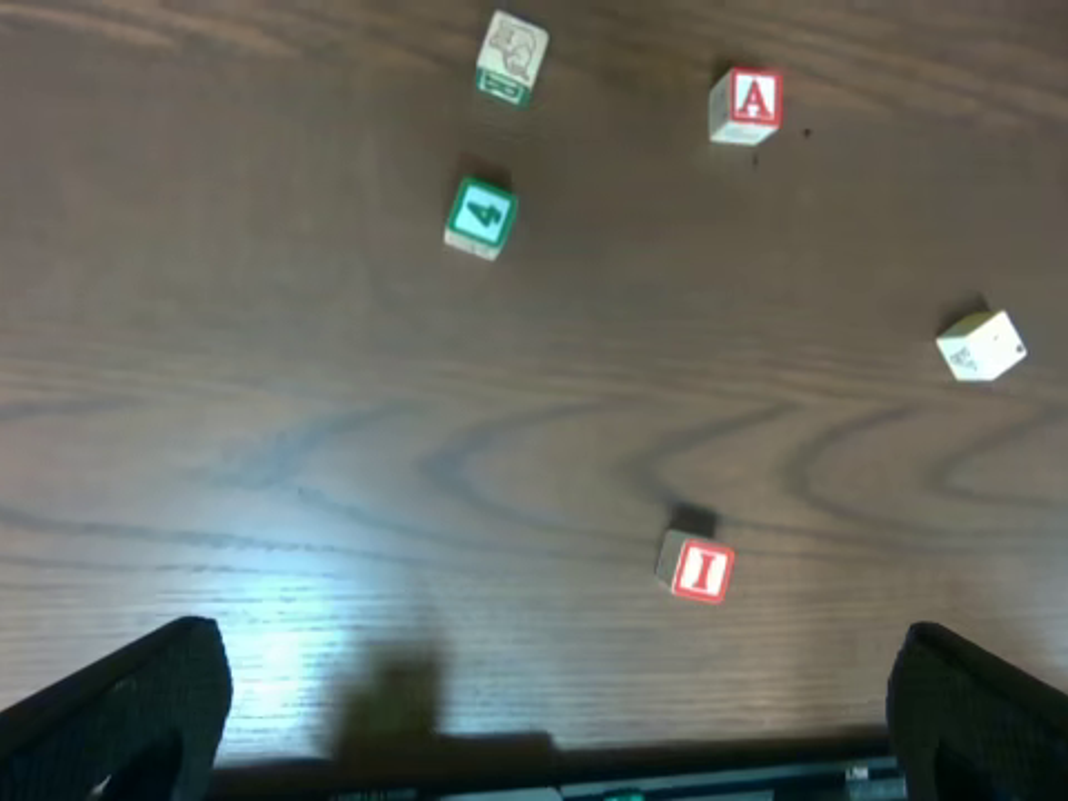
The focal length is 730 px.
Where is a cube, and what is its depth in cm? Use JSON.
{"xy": [515, 43], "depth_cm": 36.6}
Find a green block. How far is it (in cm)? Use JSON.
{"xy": [495, 85], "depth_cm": 38.1}
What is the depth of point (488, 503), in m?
0.399
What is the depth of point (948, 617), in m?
0.452
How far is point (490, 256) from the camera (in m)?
0.393
